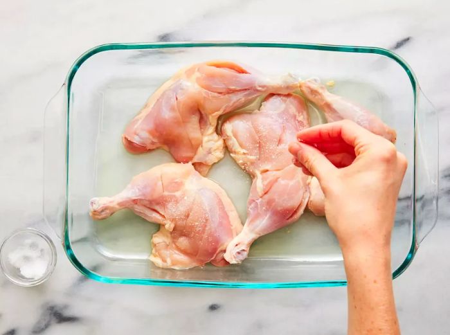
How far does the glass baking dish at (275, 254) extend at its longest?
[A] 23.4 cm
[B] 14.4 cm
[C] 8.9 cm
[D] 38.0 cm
[D]
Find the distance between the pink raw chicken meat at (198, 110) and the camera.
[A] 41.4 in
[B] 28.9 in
[B]
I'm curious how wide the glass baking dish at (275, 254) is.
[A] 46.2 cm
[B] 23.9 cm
[B]
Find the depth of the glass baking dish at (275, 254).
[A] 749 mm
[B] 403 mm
[A]
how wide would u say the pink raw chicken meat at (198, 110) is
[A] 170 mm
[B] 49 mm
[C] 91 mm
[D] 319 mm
[C]
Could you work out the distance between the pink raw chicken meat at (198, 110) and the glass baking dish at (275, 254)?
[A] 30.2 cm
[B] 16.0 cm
[B]
